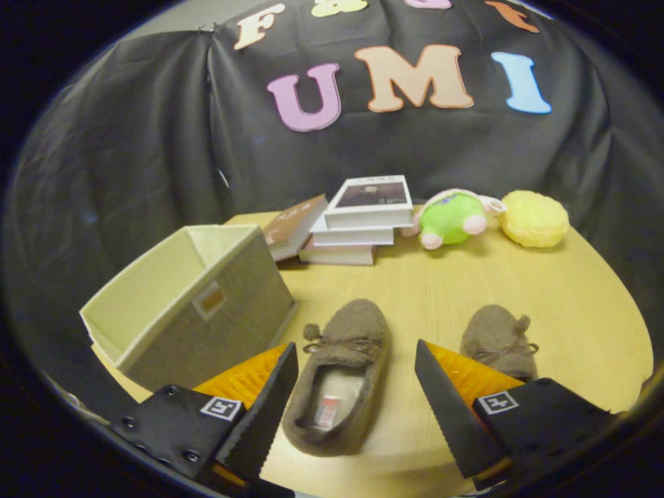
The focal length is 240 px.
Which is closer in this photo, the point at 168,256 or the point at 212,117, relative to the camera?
the point at 168,256

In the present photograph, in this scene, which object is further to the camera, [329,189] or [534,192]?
[329,189]

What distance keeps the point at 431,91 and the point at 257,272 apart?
788 mm

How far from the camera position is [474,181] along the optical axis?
0.687 m

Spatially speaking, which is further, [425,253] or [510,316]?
[425,253]

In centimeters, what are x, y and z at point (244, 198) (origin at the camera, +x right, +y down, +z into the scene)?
(-42.3, -27.3, 107.4)

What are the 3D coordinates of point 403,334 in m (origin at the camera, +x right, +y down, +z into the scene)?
(0.096, 0.136, 0.303)

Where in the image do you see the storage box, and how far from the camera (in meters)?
(188, 307), 0.196 meters

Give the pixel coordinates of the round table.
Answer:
(565, 325)

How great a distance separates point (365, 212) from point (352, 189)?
16.4 centimetres

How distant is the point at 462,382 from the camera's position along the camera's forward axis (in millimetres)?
82

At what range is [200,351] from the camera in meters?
0.202

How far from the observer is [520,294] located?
29.7cm

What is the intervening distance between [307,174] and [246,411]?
937mm

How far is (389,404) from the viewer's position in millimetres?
210

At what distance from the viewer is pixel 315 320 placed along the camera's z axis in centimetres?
36.4

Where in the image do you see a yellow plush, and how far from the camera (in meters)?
[534,219], 0.358 meters

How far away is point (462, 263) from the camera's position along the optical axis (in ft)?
1.314

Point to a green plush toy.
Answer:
(452, 219)

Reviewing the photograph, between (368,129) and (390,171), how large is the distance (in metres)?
0.188

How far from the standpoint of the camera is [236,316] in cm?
26.1
